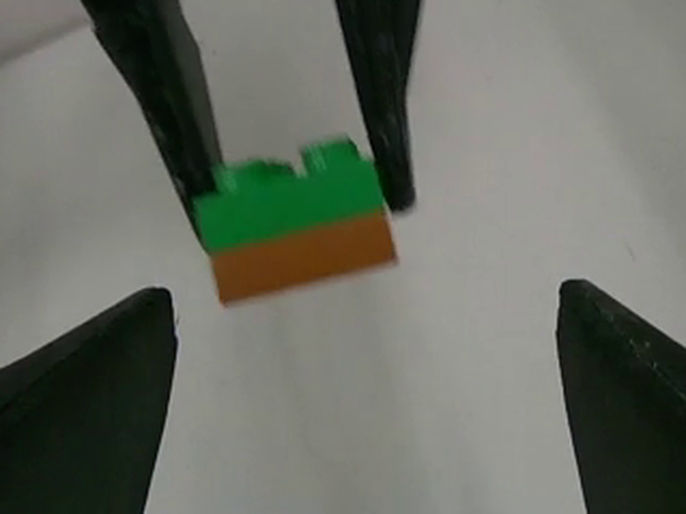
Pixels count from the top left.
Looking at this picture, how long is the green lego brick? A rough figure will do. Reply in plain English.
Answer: Lengthwise, the green lego brick comes in at around 0.03 metres.
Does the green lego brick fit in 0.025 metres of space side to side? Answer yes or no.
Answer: yes
